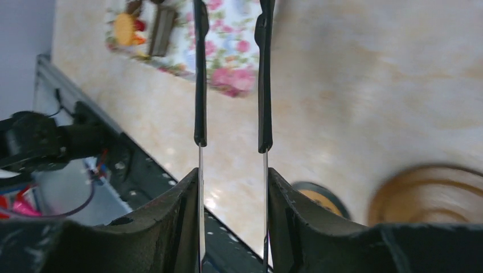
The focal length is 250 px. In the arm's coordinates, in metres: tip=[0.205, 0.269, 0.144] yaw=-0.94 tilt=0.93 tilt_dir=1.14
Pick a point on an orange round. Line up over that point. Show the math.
Orange round: pixel (432, 194)
Spot straight below the gripper: (306, 148)
Offset right in the picture ≈ 0.107 m
Offset up in the picture ≈ -0.030 m
Picture right, in the arm's axes = (cos(yaw), sin(yaw)) = (cos(-0.94), sin(-0.94)) = (0.590, -0.808)
Picture up, in the arm's axes = (-sin(yaw), cos(yaw)) = (0.808, 0.590)
Move = offset right × picture right + offset up × picture up = 0.107 × (0.590, -0.808) + (-0.030) × (0.808, 0.590) = (0.039, -0.104) m
Goal = tip + move = (0.205, 0.269) + (0.039, -0.104) = (0.244, 0.165) m
Distance to move = √(0.039² + (-0.104)²) = 0.111 m
Lined up before moving (within 0.02 m)? 0.111 ≥ 0.02, so no
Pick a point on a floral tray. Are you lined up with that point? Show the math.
Floral tray: pixel (232, 48)
Spot straight below the gripper: (306, 148)
Offset right in the picture ≈ -0.088 m
Offset up in the picture ≈ 0.111 m
Picture right, in the arm's axes = (cos(yaw), sin(yaw)) = (cos(-0.94), sin(-0.94)) = (0.590, -0.808)
Picture up, in the arm's axes = (-sin(yaw), cos(yaw)) = (0.808, 0.590)
Move = offset right × picture right + offset up × picture up = -0.088 × (0.590, -0.808) + 0.111 × (0.808, 0.590) = (0.038, 0.137) m
Goal = tip + move = (0.205, 0.269) + (0.038, 0.137) = (0.243, 0.406) m
Distance to move = √(0.038² + 0.137²) = 0.142 m
Lined up (within 0.02 m)? 0.142 ≥ 0.02, so no
